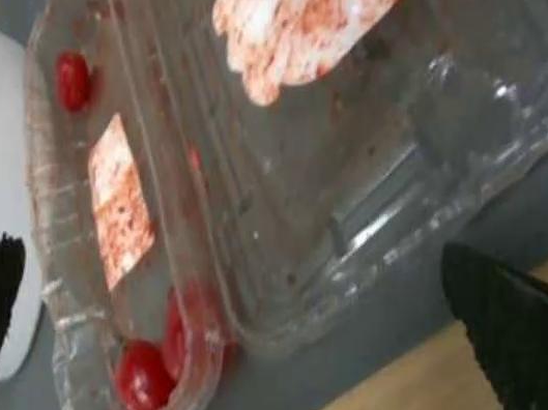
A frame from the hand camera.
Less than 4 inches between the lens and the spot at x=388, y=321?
No.

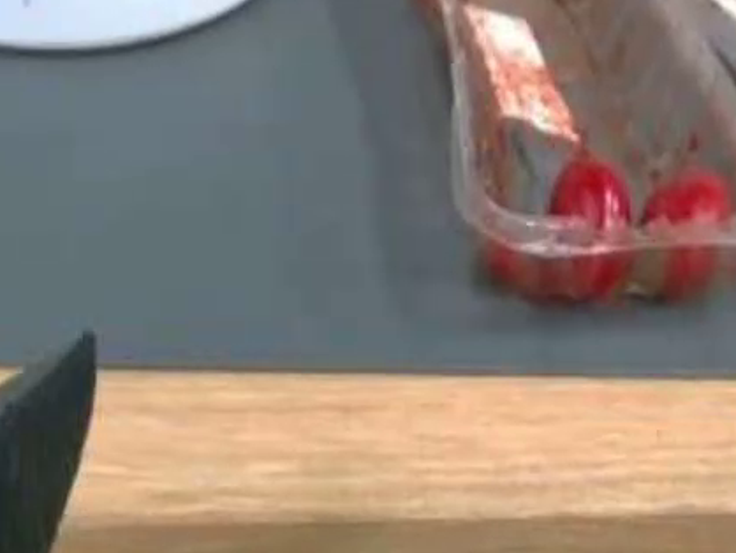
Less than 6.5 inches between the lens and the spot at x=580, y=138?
No.

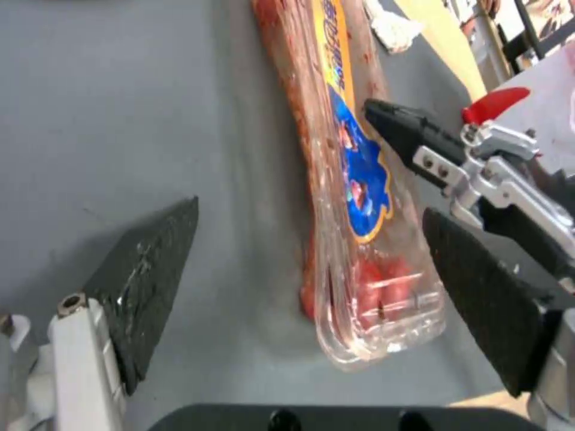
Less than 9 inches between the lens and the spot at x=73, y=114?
Yes.

